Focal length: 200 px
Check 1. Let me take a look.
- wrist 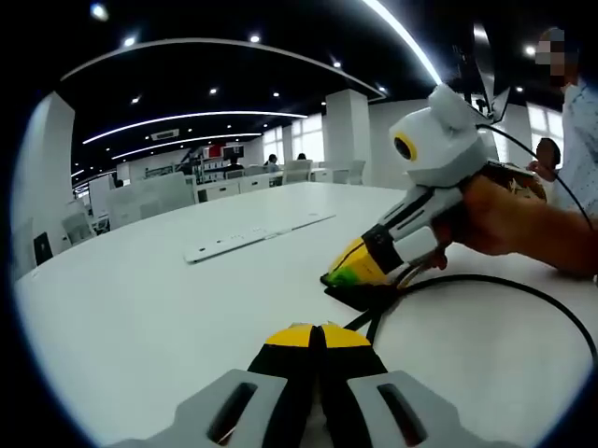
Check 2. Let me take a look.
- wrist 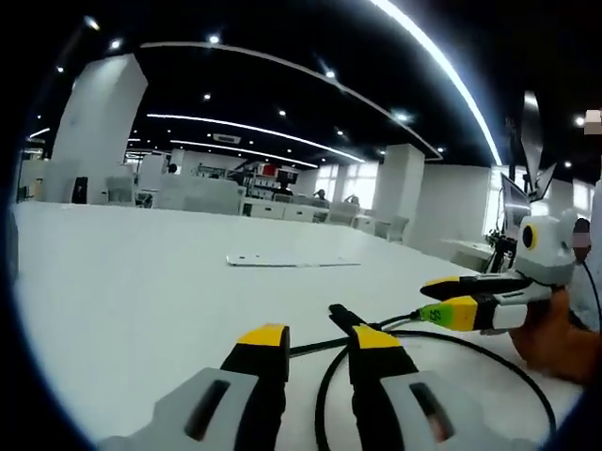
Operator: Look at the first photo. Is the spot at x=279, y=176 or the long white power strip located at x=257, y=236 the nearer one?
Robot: Between the spot at x=279, y=176 and the long white power strip located at x=257, y=236, the one more in the foreground is the long white power strip located at x=257, y=236.
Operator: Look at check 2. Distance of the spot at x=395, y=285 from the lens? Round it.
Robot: The camera sees the spot at x=395, y=285 at a depth of 35 centimeters.
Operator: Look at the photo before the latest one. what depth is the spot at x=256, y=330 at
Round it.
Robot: The z-distance from the camera to the spot at x=256, y=330 is 13 centimeters.
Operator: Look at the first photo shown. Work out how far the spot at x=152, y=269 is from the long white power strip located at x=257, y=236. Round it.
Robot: The spot at x=152, y=269 and the long white power strip located at x=257, y=236 are 18 centimeters apart.
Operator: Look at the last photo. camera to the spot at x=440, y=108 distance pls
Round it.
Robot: The distance from the camera to the spot at x=440, y=108 comes out to 229 centimeters.
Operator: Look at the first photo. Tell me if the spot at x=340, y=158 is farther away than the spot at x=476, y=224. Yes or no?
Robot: Yes
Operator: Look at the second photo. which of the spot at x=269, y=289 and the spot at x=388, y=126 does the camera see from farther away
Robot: Between the spot at x=269, y=289 and the spot at x=388, y=126, the greater distance from the camera belongs to the spot at x=388, y=126.
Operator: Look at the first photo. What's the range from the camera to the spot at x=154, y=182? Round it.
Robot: The spot at x=154, y=182 lies at roughly 68 centimeters from the camera.
